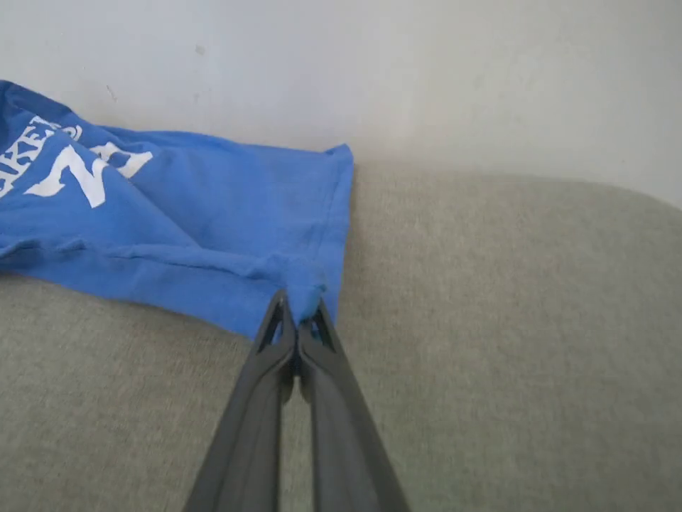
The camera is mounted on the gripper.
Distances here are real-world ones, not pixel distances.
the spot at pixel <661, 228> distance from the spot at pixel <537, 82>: 16.7 centimeters
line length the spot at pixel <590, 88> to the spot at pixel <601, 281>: 22.5 centimeters
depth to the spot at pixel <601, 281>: 21.3 centimeters
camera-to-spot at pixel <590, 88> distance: 33.9 centimeters
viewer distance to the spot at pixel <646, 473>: 14.7 centimeters
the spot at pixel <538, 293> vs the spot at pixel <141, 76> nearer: the spot at pixel <538, 293>
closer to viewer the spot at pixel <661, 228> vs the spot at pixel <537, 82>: the spot at pixel <661, 228>
